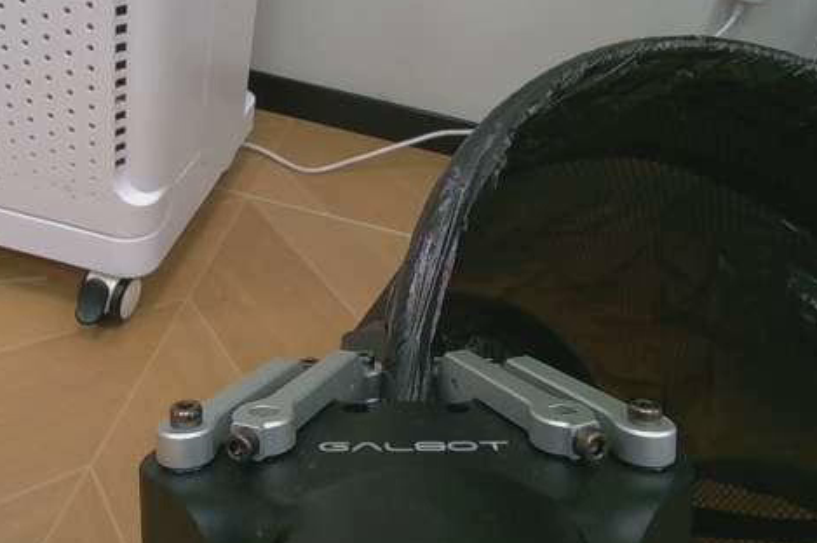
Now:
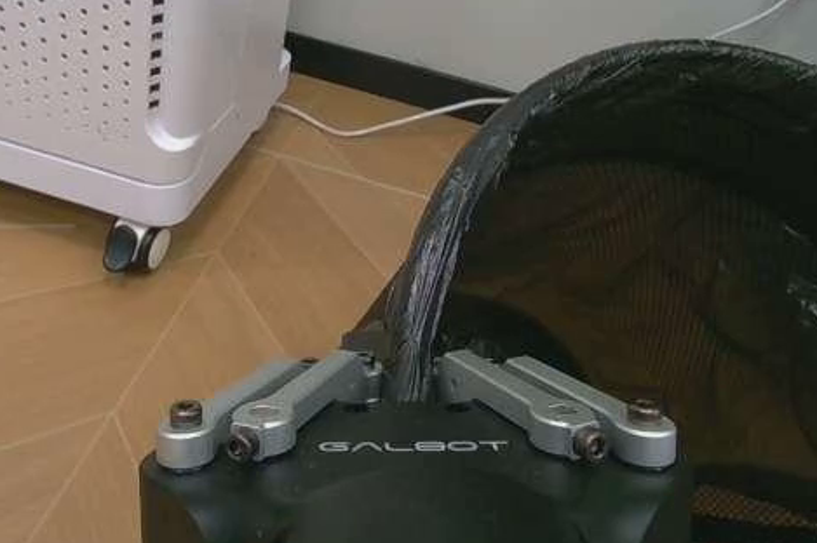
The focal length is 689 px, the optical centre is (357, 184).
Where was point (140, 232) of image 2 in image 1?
[111, 284]
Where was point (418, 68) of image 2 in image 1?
[381, 103]
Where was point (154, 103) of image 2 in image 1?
[121, 159]
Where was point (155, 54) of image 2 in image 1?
[120, 114]
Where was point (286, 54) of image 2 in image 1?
[250, 96]
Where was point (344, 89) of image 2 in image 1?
[309, 125]
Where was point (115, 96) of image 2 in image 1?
[82, 155]
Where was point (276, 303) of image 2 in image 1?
[248, 346]
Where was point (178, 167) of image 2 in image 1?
[147, 221]
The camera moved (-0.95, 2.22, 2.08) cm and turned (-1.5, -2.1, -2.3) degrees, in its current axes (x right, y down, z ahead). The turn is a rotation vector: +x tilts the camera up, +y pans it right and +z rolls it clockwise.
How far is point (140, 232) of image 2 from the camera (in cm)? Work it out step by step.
In image 1: (111, 284)
Lens distortion: small
Without the rotation = (111, 284) rotated by (1.5, 2.1, 2.3) degrees = (136, 255)
Disparity in y = 255 - 232 = 23 px
Pixels from centre = 255 - 184 = 71 px
Depth = (focal length · move down - pixels from centre · move ahead) / disparity = (689 · 2.22 - 71 · 2.08) / 23 = (1529.58 - 147.68) / 23 = 1381.9 / 23 = 60.1 cm
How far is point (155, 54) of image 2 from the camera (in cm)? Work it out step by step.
In image 1: (120, 114)
Lens distortion: small
Without the rotation = (120, 114) rotated by (1.5, 2.1, 2.3) degrees = (151, 88)
Disparity in y = 88 - 54 = 34 px
Pixels from centre = 88 - 184 = -96 px
Depth = (focal length · move down - pixels from centre · move ahead) / disparity = (689 · 2.22 - (-96) · 2.08) / 34 = (1529.58 - (-199.68)) / 34 = 1729.26 / 34 = 50.9 cm
